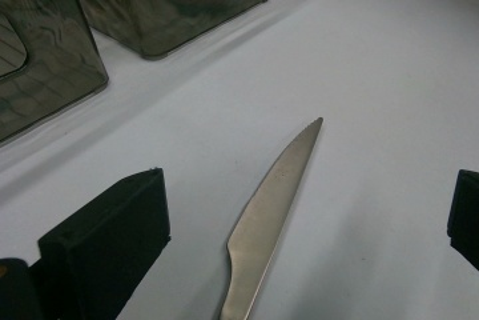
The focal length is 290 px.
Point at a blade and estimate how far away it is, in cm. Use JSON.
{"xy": [272, 206], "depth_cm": 14.1}
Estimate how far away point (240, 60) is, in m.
0.216
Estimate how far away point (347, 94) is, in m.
0.208
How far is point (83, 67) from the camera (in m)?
0.159
